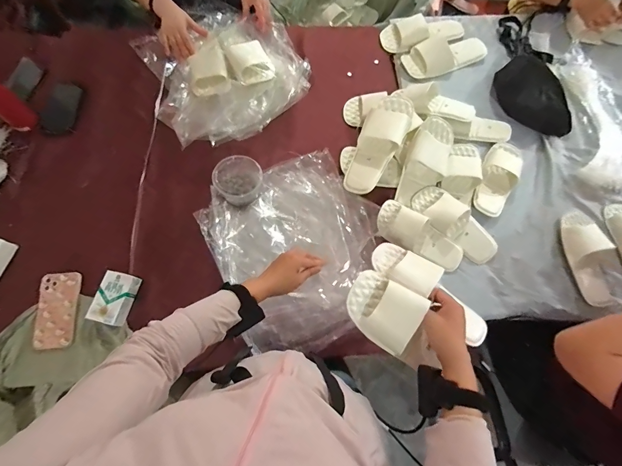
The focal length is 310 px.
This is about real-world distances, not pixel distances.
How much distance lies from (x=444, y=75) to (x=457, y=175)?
33.6 centimetres

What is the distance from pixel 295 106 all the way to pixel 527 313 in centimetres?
75.7

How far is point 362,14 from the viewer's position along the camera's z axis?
3.990ft

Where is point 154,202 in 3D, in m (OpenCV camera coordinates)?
(-0.358, -0.070, 0.712)

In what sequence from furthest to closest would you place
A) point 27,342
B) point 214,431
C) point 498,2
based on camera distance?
point 498,2 > point 27,342 > point 214,431

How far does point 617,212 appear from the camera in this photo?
770 millimetres

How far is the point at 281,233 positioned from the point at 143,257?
1.042 feet

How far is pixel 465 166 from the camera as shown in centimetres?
79.7

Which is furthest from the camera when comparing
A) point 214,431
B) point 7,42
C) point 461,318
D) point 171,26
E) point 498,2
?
point 498,2

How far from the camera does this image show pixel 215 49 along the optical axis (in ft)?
2.848

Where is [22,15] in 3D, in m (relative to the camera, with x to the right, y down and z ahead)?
(-1.103, -0.833, 1.193)

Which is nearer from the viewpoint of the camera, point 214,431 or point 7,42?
point 214,431

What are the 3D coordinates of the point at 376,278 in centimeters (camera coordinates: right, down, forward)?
(11.4, 7.9, 54.2)

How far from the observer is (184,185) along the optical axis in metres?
0.730

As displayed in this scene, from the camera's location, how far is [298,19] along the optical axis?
1220mm

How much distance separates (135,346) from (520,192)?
0.899 meters

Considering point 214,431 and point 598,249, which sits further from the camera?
point 598,249

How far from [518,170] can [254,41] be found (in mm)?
800

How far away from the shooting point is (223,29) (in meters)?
0.925

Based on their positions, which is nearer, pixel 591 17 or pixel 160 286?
pixel 160 286

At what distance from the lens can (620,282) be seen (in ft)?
2.360

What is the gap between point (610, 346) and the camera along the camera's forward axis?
19.28 inches

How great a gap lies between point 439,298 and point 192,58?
88.4 cm
